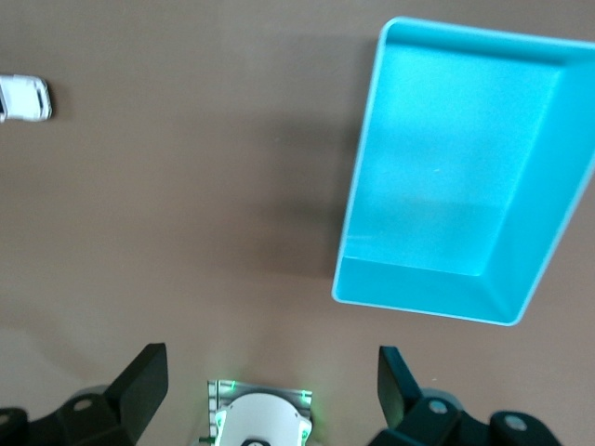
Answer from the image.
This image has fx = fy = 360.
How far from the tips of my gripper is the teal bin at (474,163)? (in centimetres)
41.4 centimetres.
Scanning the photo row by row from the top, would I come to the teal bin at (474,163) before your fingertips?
Yes.
